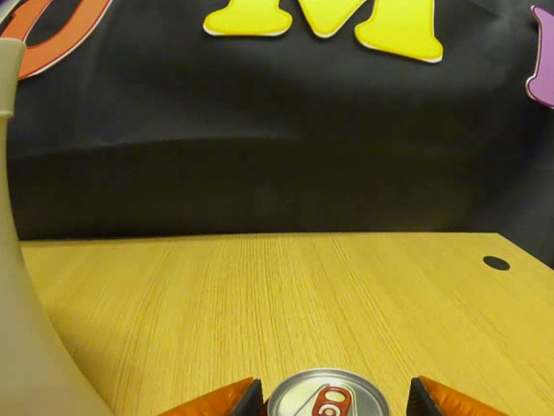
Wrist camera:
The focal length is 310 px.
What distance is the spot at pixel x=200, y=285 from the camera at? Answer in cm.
Roughly 35.5cm.
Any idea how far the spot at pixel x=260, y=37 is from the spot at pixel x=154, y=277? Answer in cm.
Straight line: 37.4cm.
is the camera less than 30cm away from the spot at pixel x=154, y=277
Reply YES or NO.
NO
